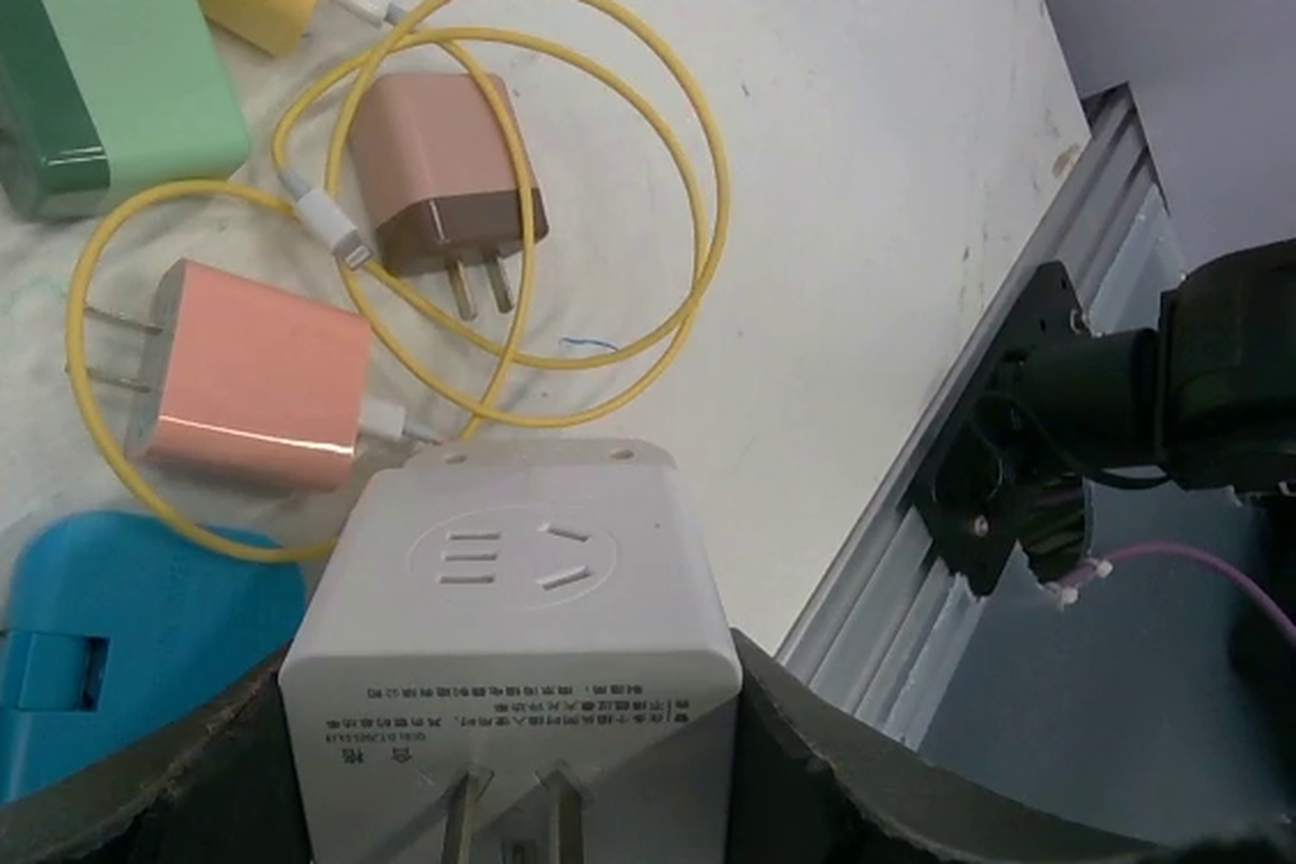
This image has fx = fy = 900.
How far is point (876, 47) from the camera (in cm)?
40.2
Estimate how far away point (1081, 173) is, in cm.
53.7
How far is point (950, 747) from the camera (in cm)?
39.6
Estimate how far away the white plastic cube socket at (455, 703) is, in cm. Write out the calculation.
Real span ≈ 5.7 cm
Edges: (286, 703), (734, 703)
Span in pixels = 734 - 286 = 448 px
Distance from the camera = focal length × real span / span in pixels = 900 × 5.7 / 448 = 11.5 cm
